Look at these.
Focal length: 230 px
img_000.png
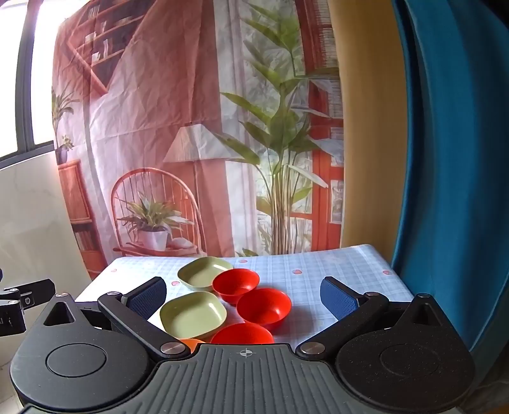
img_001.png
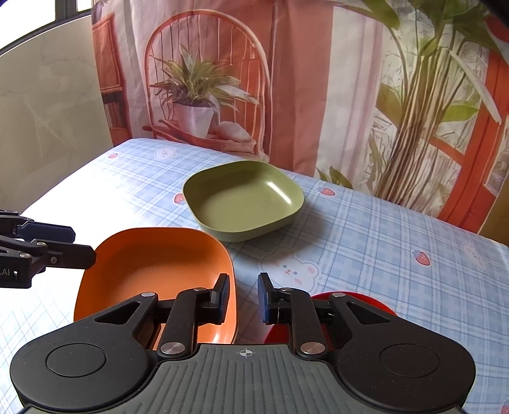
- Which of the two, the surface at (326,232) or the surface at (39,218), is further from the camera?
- The surface at (39,218) is deeper.
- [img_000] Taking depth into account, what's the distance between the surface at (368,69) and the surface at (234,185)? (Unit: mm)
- I'd say 628 mm.
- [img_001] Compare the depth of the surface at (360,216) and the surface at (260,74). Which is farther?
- the surface at (260,74)
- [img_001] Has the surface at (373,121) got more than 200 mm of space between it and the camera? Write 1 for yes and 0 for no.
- 1
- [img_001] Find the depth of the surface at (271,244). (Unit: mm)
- Roughly 285 mm from the viewpoint.
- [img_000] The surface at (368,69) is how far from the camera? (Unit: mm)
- Looks like 591 mm.
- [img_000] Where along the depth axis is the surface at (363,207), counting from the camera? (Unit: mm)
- 762 mm from the camera.
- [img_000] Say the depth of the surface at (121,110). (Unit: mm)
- Somewhere near 753 mm.
